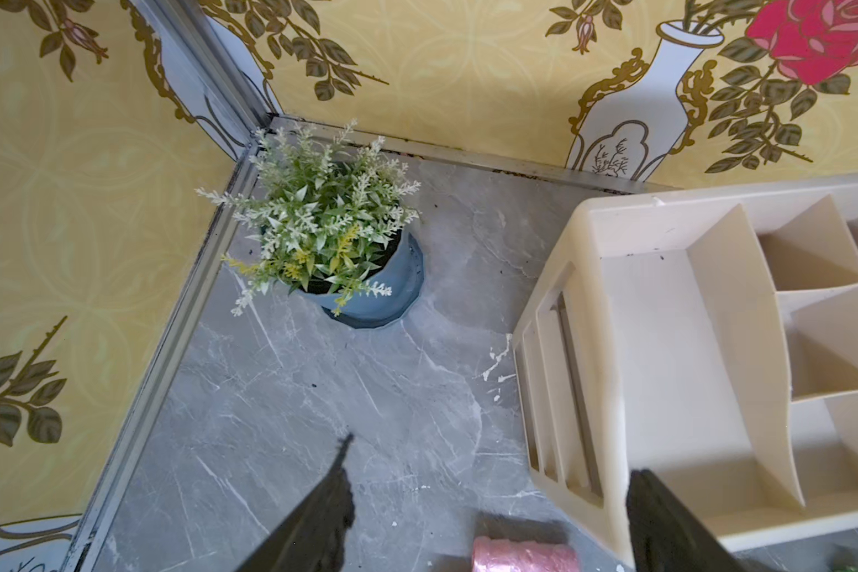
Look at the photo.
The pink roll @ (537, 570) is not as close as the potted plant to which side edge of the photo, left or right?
left

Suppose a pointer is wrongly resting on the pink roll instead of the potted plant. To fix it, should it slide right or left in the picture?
left

